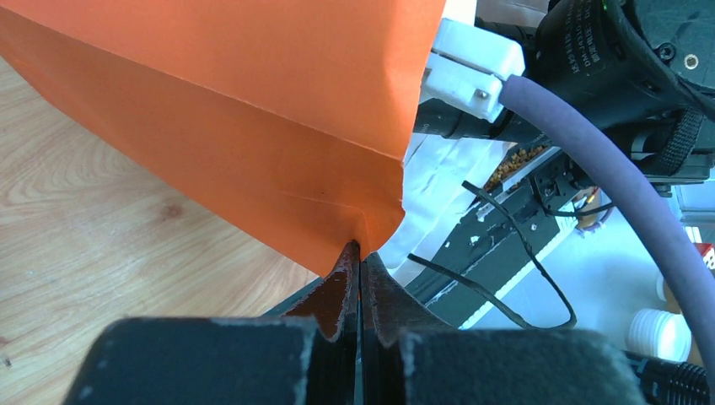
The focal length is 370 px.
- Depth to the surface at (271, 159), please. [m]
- 0.134 metres
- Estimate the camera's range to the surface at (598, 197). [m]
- 0.585 metres
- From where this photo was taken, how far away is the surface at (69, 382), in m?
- 0.257 metres
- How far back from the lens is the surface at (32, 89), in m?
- 0.246 metres
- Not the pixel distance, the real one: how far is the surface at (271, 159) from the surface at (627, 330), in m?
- 0.742 metres
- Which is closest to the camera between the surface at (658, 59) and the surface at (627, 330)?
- The surface at (658, 59)
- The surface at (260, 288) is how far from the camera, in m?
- 0.324 metres
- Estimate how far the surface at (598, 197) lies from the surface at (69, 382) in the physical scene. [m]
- 0.688 metres
